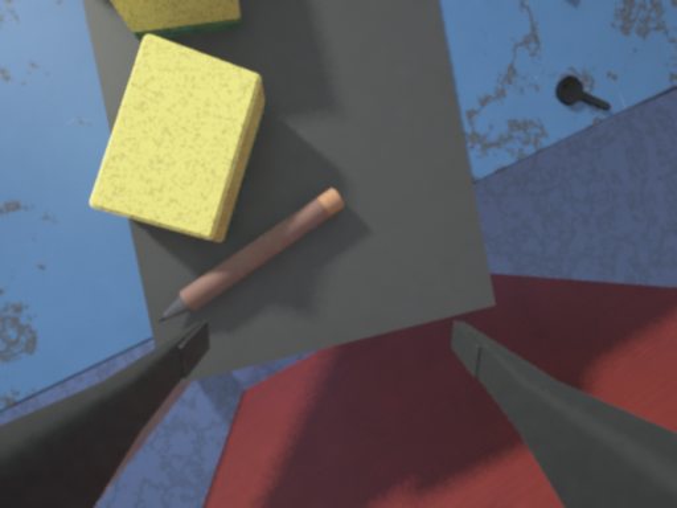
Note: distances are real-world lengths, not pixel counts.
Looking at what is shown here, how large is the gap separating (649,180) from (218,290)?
168.8cm

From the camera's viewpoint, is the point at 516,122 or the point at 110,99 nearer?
the point at 110,99

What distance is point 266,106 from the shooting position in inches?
7.42

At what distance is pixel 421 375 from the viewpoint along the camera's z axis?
57.3cm

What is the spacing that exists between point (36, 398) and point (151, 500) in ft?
1.436

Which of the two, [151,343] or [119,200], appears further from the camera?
[151,343]

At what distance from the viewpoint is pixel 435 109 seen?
0.207m

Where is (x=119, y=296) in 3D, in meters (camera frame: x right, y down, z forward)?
(-0.128, 0.025, 0.175)

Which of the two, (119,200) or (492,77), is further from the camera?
(492,77)

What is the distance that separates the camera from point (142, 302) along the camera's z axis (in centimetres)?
17.7

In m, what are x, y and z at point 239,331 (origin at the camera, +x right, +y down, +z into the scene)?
(-0.061, 0.048, 0.184)

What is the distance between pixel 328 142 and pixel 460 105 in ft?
0.330

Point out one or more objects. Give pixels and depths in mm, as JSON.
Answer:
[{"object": "sponge", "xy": [181, 142], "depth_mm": 149}, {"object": "key", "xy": [575, 93], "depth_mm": 224}, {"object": "marker", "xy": [254, 254], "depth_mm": 173}]

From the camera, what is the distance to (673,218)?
120.6 centimetres

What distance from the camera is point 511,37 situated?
0.721 ft

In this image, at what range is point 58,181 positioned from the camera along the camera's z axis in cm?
17.1

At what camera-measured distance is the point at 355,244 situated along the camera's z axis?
19.7 centimetres

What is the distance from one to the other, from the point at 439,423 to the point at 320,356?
1.699 feet
